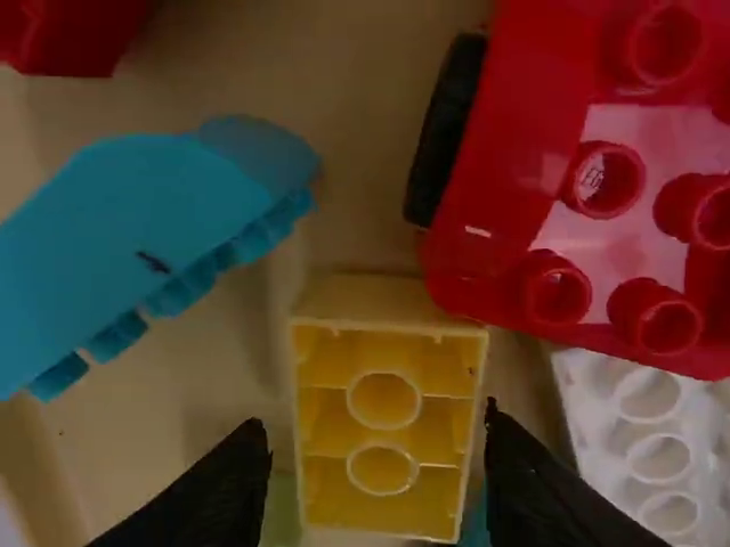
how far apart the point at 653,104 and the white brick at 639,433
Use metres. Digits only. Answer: 0.060
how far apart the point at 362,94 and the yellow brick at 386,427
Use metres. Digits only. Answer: 0.058
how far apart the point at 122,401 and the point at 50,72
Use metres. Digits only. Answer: 0.080
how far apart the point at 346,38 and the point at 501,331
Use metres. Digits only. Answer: 0.062
